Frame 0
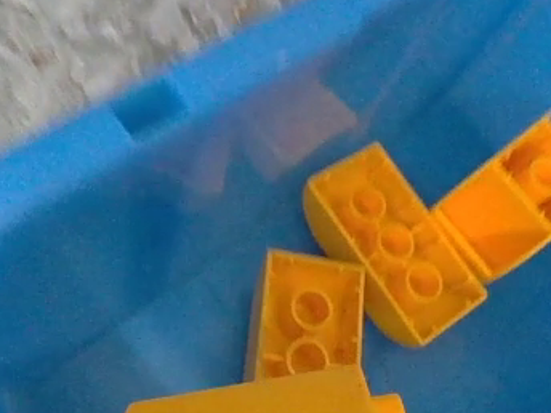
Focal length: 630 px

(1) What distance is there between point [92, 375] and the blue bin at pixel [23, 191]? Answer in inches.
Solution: 4.3 in
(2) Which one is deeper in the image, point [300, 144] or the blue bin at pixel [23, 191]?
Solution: Point [300, 144]
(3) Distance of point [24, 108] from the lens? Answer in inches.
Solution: 8.7 in
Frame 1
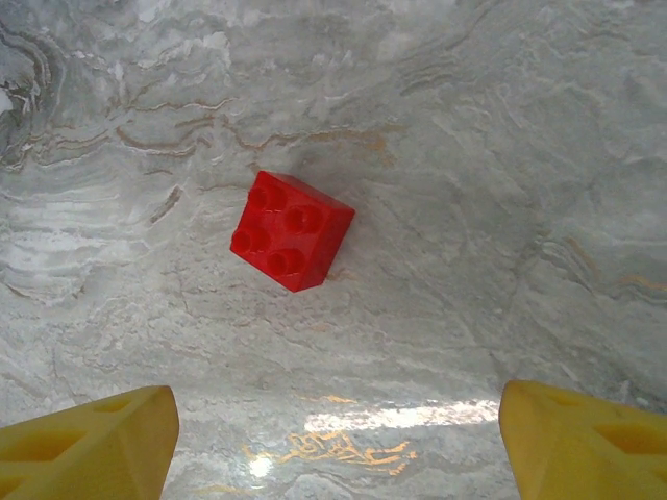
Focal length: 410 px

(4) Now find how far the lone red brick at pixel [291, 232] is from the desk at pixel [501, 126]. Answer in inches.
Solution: 2.8 in
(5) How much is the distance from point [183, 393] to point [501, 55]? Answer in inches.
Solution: 7.3 in
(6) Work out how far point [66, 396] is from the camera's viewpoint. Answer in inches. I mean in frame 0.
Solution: 7.2 in
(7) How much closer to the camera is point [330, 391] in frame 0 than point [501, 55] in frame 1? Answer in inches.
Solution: 1.4 in
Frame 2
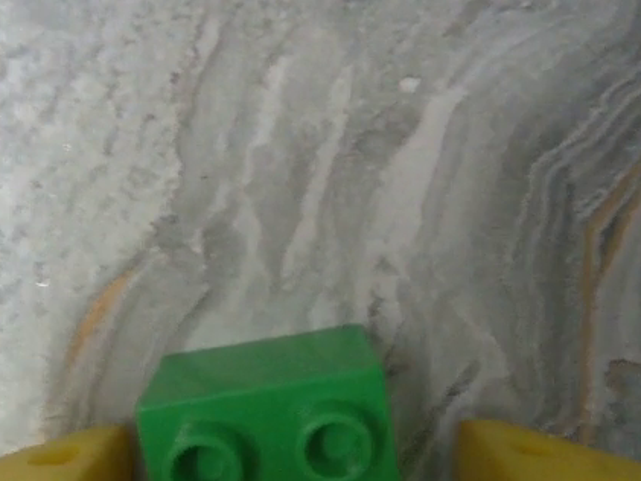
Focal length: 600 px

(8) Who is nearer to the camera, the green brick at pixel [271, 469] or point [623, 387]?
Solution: The green brick at pixel [271, 469]
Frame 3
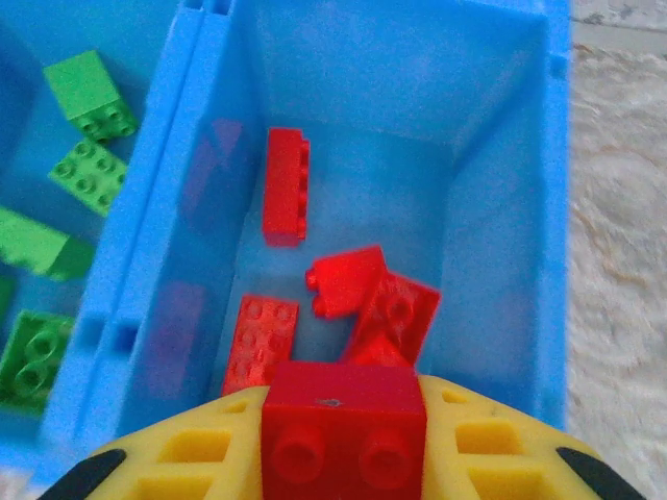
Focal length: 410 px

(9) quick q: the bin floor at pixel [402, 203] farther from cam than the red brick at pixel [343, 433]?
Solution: Yes
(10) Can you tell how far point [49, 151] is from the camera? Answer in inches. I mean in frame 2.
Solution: 3.4 in
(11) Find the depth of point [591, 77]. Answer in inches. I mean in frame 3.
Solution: 12.0 in
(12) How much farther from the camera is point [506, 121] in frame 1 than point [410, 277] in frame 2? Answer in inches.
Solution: 1.1 in
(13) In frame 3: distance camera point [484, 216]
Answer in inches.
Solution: 8.0 in
